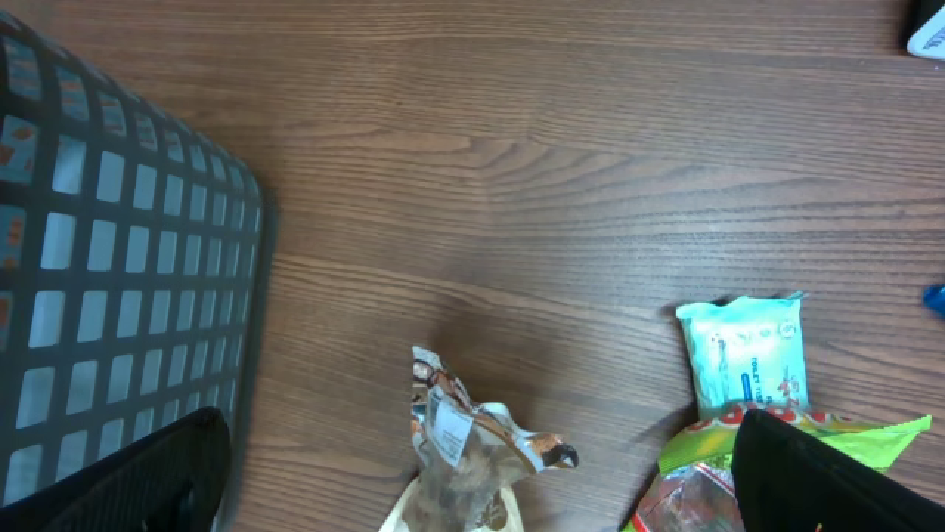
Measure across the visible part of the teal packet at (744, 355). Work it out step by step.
Real size ≈ 7.1 cm
Endpoints: (738, 298), (749, 401)
Size in pixels = √((749 - 738)² + (401 - 298)²) = 104 px
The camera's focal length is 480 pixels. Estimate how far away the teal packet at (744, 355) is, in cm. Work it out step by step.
Depth = focal length × real size / size in pixels = 480 × 7.1 / 104 = 32.8 cm
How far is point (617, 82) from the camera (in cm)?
38.4
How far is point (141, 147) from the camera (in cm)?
25.4
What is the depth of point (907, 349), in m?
0.34
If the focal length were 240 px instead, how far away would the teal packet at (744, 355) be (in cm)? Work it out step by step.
Depth = focal length × real size / size in pixels = 240 × 7.1 / 104 = 16.4 cm
